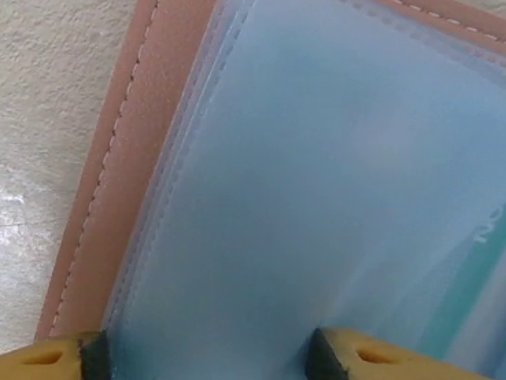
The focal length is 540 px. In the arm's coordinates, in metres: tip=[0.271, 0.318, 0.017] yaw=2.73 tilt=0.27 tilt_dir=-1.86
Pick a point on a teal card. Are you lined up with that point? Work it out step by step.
Teal card: at (498, 232)
Spot straight below the gripper: (210, 354)
Gap right in the image ~ 0.045 m
Gap up in the image ~ 0.024 m
Image right, in the arm's axes = (cos(yaw), sin(yaw)) = (cos(2.73), sin(2.73)) = (-0.916, 0.400)
Image up, in the arm's axes = (-sin(yaw), cos(yaw)) = (-0.400, -0.916)
Move = gap right * image right + gap up * image up = 0.045 * (-0.916, 0.400) + 0.024 * (-0.400, -0.916) = (-0.051, -0.004) m
New position = tip + move = (0.271, 0.318) + (-0.051, -0.004) = (0.220, 0.314) m
Distance to move = sqrt((-0.051)**2 + (-0.004)**2) = 0.051 m
Lined up (within 0.02 m)? 0.051 >= 0.02, so no
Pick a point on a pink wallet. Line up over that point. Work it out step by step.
Pink wallet: at (135, 109)
Spot straight below the gripper: (210, 354)
Gap right in the image ~ -0.013 m
Gap up in the image ~ 0.042 m
Image right, in the arm's axes = (cos(yaw), sin(yaw)) = (cos(2.73), sin(2.73)) = (-0.916, 0.400)
Image up, in the arm's axes = (-sin(yaw), cos(yaw)) = (-0.400, -0.916)
Move = gap right * image right + gap up * image up = -0.013 * (-0.916, 0.400) + 0.042 * (-0.400, -0.916) = (-0.005, -0.044) m
New position = tip + move = (0.271, 0.318) + (-0.005, -0.044) = (0.266, 0.274) m
Distance to move = sqrt((-0.005)**2 + (-0.044)**2) = 0.044 m
Lined up before the move (within 0.02 m)? 0.044 >= 0.02, so no
